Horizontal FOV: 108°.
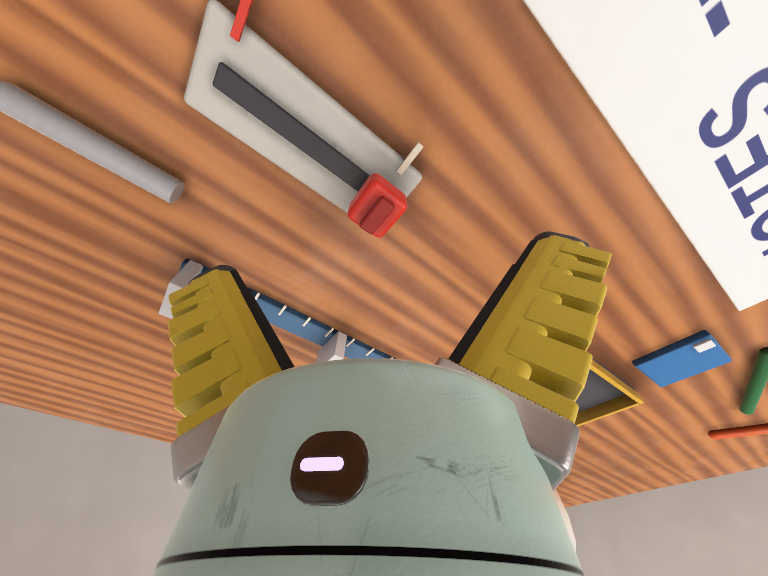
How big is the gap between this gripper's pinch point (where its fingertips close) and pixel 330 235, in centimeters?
10.6

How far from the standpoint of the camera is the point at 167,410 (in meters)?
0.394

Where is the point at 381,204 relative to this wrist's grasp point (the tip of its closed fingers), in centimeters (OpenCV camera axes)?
(0.0, -4.1, 3.0)

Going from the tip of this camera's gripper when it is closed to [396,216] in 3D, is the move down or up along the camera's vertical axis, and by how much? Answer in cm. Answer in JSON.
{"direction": "up", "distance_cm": 3.7}

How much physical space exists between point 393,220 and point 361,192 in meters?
0.024

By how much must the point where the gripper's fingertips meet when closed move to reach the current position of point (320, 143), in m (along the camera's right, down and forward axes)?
(-0.035, -0.078, 0.040)

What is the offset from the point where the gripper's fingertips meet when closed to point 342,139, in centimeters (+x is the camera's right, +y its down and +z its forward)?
(-2.3, -8.1, 4.2)

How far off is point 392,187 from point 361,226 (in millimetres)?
28

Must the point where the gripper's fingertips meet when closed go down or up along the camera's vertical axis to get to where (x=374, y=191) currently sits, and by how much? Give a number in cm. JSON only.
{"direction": "up", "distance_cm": 4.8}

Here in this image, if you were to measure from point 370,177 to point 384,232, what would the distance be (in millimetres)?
31

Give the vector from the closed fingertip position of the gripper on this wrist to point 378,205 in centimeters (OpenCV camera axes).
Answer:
(-0.2, -4.0, 3.1)

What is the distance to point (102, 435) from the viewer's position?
78.1 centimetres

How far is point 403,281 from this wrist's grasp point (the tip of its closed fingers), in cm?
12.0

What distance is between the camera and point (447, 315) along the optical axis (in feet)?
0.863

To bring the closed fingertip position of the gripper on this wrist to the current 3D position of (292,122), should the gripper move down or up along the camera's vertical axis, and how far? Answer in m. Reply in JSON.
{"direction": "up", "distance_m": 0.086}

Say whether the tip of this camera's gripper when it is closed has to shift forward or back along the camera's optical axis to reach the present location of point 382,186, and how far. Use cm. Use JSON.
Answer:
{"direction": "forward", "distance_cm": 3.2}

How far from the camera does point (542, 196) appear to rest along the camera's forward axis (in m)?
0.188

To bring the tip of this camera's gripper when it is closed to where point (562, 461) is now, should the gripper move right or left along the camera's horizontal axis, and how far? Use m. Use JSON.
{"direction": "right", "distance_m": 0.030}

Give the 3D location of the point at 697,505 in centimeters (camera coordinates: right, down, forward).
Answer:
(120.8, 83.8, 108.1)

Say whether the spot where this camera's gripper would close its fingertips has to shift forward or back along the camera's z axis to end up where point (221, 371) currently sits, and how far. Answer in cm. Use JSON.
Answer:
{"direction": "back", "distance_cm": 4.8}
